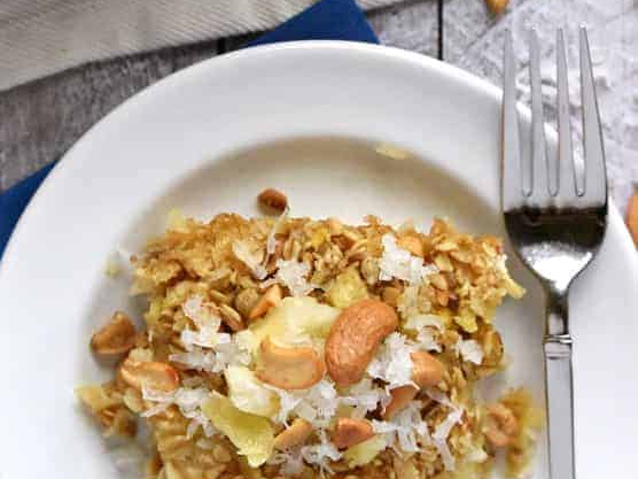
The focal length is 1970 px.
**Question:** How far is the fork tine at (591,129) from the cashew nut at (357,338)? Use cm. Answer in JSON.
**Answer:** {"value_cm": 9.3}

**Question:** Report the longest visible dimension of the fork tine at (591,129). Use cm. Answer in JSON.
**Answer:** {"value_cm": 5.0}

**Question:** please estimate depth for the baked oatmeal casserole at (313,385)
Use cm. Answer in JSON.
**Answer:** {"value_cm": 51.9}

